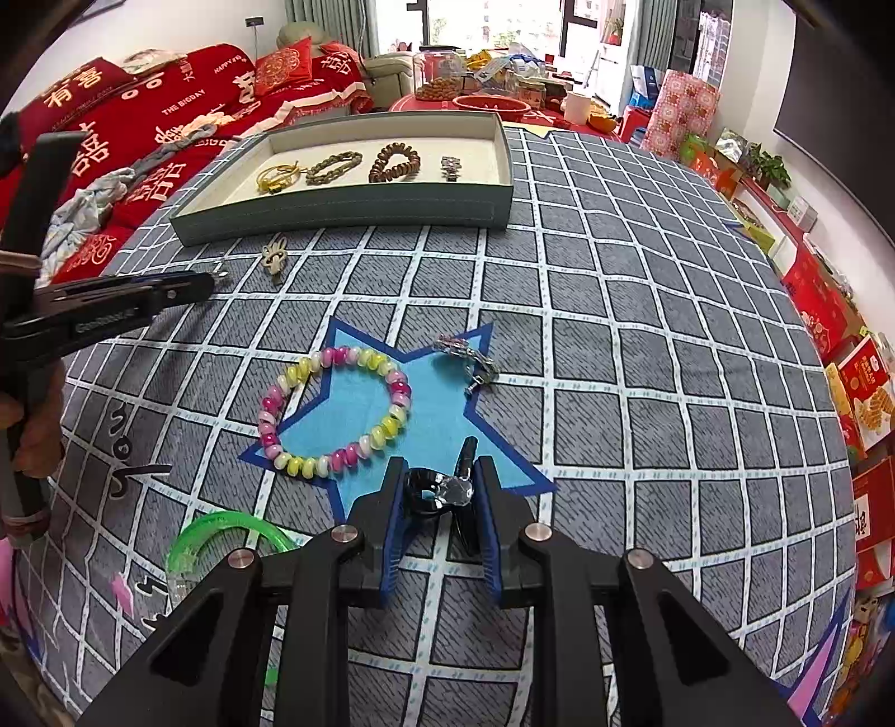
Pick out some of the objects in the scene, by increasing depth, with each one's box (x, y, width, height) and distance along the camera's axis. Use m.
- green bangle: [166, 511, 131, 96]; 0.104 m
- colorful beaded bracelet: [258, 346, 154, 134]; 0.152 m
- silver hair clip: [433, 335, 67, 62]; 0.159 m
- silver hair clip: [261, 239, 27, 46]; 0.212 m
- brown beaded bracelet: [369, 142, 52, 41]; 0.250 m
- silver hair clip: [441, 156, 21, 26]; 0.264 m
- shallow jewelry box: [171, 111, 342, 135]; 0.265 m
- gold bracelet: [256, 162, 50, 33]; 0.285 m
- red plastic basin: [453, 95, 78, 27]; 0.651 m

